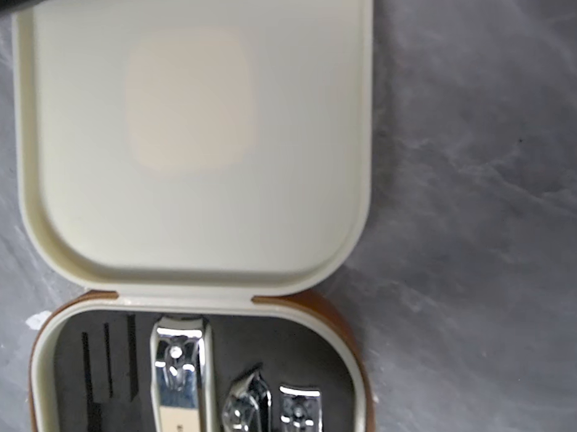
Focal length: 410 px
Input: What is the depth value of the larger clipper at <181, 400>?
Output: 4.8 in.
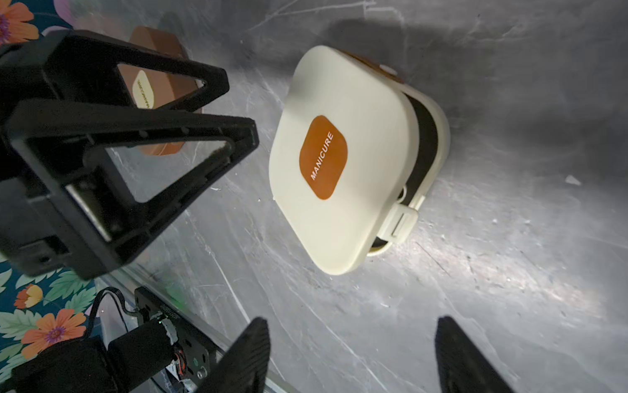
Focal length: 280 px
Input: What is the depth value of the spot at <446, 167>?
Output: 6.3 in.
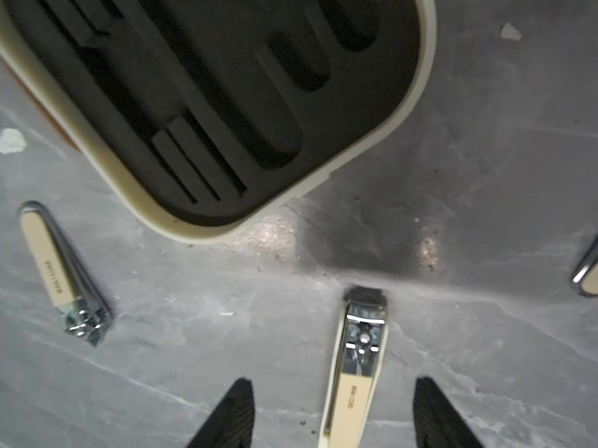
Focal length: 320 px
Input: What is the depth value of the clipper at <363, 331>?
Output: 4.8 in.
